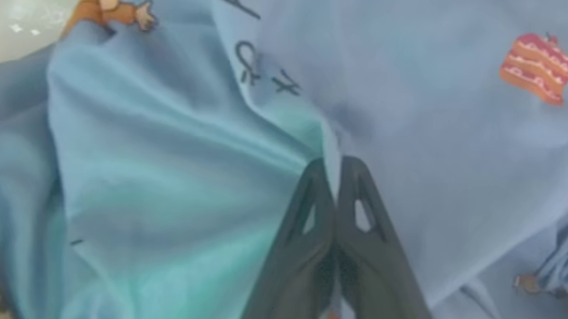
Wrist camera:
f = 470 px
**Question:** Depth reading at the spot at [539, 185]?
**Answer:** about 9.6 centimeters

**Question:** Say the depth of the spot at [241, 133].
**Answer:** about 9.5 centimeters

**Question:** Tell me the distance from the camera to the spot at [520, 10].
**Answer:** about 9.6 centimeters

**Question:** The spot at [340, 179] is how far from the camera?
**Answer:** about 8.8 centimeters

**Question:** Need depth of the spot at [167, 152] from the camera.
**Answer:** about 10.1 centimeters

